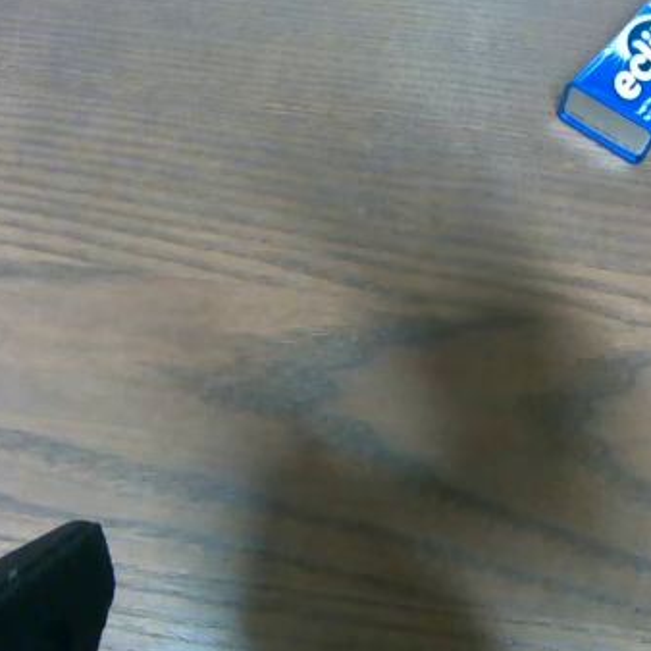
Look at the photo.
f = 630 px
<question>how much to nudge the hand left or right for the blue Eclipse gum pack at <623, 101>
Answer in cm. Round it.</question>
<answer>8 to the right</answer>
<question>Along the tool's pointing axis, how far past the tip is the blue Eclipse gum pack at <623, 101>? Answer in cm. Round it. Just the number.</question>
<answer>17</answer>
